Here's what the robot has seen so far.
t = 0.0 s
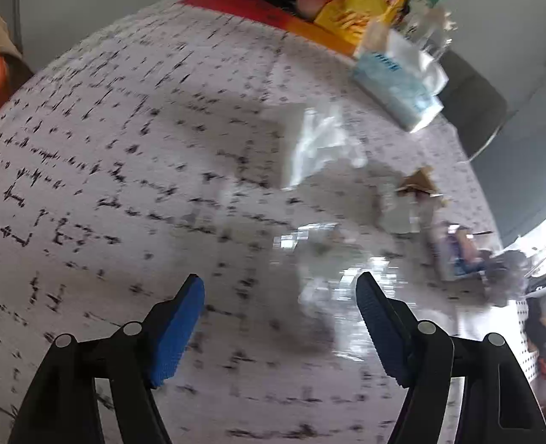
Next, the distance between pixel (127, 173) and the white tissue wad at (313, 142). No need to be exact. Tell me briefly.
That's roughly 14 cm.
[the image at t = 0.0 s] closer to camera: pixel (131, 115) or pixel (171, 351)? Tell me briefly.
Pixel (171, 351) is closest.
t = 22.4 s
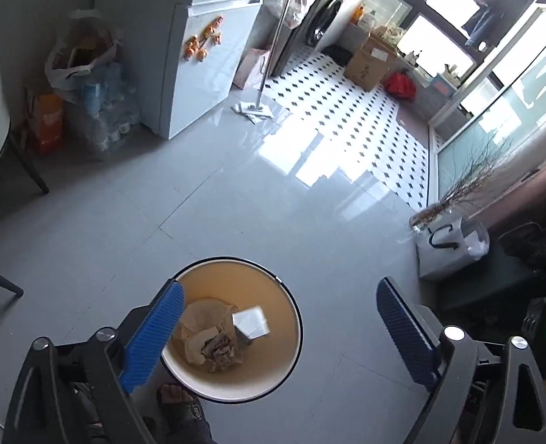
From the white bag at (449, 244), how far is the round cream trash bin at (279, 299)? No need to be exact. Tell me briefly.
99 cm or so.
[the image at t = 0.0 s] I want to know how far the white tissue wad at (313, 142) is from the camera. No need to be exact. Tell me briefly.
Maybe 19 cm.
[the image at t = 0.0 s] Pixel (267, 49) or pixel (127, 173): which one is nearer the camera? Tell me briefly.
The closer one is pixel (127, 173).
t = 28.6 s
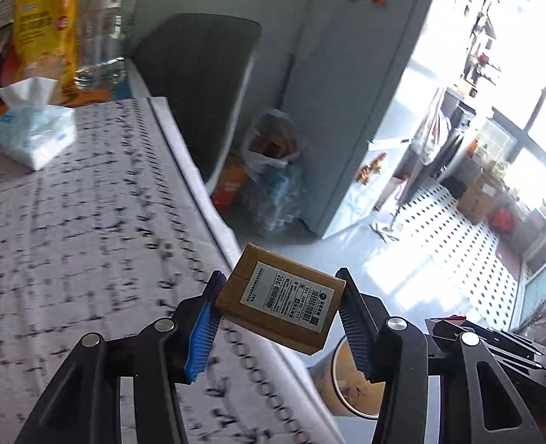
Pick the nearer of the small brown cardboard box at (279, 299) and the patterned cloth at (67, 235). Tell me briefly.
the small brown cardboard box
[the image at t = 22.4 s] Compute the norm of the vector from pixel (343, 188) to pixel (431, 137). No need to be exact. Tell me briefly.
roughly 155 cm
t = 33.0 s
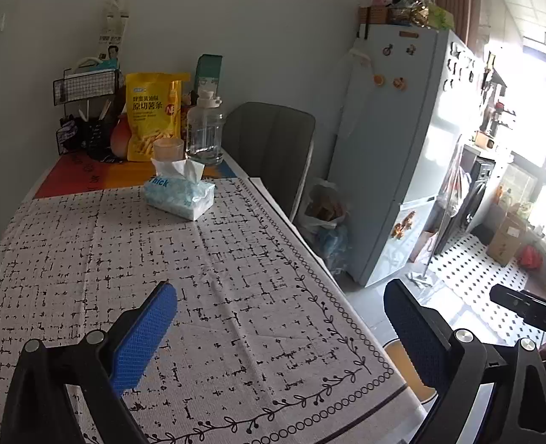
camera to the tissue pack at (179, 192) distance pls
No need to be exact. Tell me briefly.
That's 52 cm.
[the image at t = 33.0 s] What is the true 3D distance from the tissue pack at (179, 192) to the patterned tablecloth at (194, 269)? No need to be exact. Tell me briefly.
roughly 19 cm
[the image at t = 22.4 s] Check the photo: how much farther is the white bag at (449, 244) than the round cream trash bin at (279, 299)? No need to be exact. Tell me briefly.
Estimated 57 cm.
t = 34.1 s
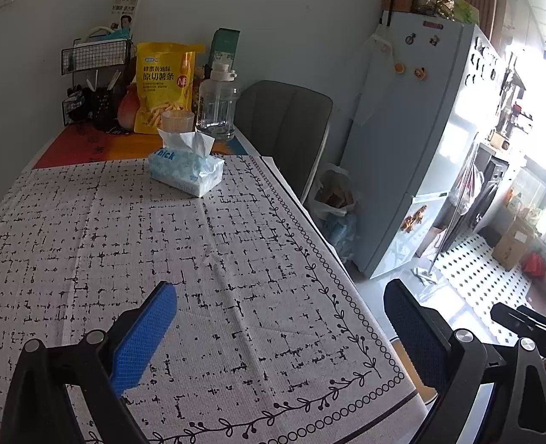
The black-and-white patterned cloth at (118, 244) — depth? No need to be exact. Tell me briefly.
It's 36 cm away.
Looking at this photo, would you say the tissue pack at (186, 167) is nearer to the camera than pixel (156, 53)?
Yes.
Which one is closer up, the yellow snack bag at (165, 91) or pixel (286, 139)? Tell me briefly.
Looks like the yellow snack bag at (165, 91).
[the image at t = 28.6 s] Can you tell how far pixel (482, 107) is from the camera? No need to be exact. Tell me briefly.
It's 160 cm away.
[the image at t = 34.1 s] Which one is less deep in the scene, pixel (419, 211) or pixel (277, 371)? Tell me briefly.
Pixel (277, 371) is nearer.
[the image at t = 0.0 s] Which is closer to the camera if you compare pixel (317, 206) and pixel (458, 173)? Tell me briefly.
That would be pixel (317, 206).
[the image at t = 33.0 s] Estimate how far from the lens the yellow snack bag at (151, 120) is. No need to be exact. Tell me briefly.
70 cm, roughly.
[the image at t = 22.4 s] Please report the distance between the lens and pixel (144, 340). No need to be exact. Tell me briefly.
Roughly 8 cm from the viewpoint.
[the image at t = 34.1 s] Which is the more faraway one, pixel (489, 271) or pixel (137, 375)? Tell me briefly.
Pixel (489, 271) lies farther out.
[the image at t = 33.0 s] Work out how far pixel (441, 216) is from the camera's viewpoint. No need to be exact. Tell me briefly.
I'd say 156 cm.
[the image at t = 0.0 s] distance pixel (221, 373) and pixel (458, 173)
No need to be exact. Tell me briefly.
roughly 43 cm
